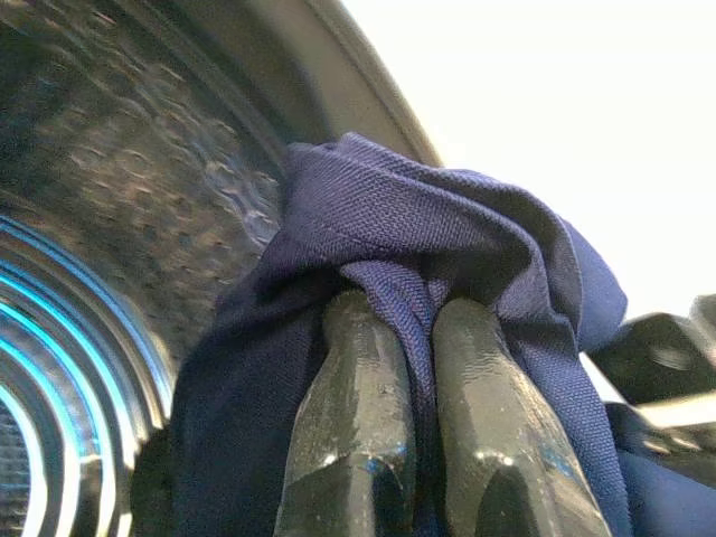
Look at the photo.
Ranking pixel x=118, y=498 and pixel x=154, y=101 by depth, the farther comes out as pixel x=118, y=498.
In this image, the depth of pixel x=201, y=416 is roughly 107 millimetres.
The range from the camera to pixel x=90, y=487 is 516 millimetres.
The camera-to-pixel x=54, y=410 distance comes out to 520 millimetres.
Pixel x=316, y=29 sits 258 millimetres from the camera.
